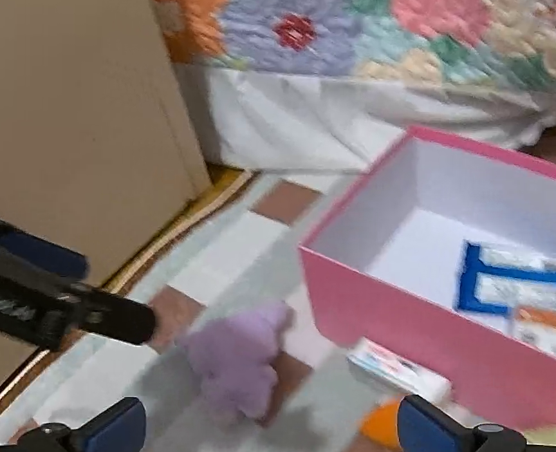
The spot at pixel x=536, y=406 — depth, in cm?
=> It's 27.7 cm away.
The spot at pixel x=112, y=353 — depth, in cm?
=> It's 44.9 cm away.
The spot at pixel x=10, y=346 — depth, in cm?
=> It's 44.2 cm away.
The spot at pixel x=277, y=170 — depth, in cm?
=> It's 62.3 cm away.
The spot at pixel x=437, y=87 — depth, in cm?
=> It's 50.8 cm away.
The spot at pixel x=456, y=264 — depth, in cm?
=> It's 45.2 cm away.
